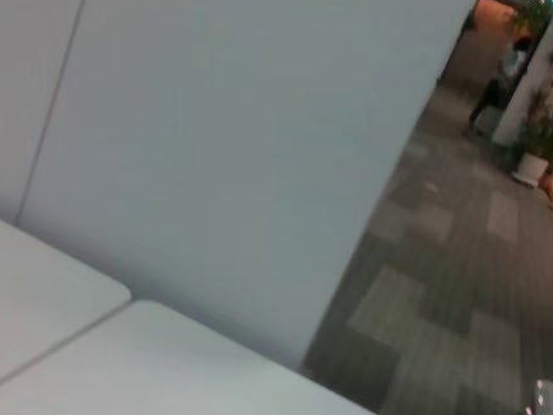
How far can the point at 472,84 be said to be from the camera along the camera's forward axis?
6.59m

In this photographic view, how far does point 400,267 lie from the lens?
332.8 cm

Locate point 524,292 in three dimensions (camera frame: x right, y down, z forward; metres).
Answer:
(1.160, 0.399, 3.667)

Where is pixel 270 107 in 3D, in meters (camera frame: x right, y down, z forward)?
(-0.006, -0.103, 0.802)

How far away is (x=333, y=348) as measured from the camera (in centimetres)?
240.0

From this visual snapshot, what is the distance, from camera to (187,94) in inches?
32.23

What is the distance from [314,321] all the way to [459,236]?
3.44 m

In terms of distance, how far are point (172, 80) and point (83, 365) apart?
313mm

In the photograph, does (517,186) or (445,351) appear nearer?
(445,351)

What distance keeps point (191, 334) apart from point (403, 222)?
3319 millimetres

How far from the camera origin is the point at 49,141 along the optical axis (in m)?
0.87

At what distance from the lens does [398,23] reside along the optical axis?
757 mm

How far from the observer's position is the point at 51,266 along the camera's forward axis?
833 millimetres

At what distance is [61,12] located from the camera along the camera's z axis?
828mm

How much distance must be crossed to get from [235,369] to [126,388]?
0.13 metres

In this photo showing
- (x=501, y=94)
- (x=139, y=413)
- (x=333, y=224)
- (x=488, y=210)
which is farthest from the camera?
(x=501, y=94)

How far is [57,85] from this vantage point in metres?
0.85

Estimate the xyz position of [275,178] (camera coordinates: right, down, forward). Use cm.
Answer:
(-0.1, -3.0, 81.9)

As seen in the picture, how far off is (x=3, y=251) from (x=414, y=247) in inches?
118.39

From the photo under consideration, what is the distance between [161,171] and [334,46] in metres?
0.23

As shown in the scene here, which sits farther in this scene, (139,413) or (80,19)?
(80,19)

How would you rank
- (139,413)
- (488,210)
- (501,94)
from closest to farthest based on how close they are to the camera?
(139,413), (488,210), (501,94)

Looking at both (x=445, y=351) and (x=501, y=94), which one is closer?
(x=445, y=351)
